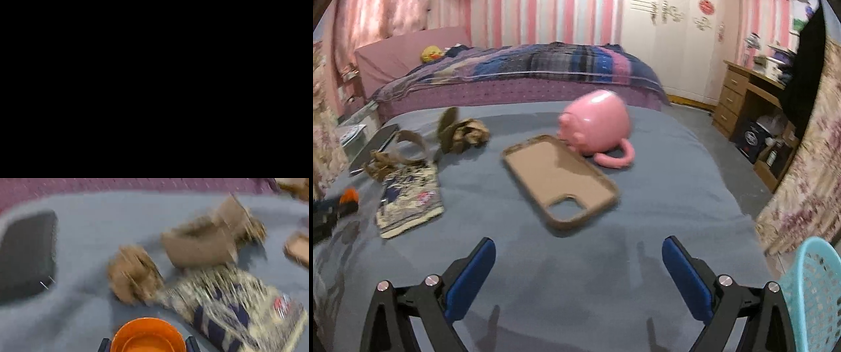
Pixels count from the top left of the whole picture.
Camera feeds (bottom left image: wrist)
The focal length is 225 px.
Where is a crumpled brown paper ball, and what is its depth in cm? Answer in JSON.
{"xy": [134, 276], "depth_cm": 17.3}
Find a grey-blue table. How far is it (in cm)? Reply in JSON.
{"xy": [10, 349], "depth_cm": 14.6}
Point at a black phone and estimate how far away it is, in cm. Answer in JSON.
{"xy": [22, 256], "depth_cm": 21.8}
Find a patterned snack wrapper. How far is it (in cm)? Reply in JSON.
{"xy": [242, 320], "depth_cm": 16.2}
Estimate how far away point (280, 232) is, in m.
0.290
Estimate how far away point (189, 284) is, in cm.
18.4
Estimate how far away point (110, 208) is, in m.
0.314
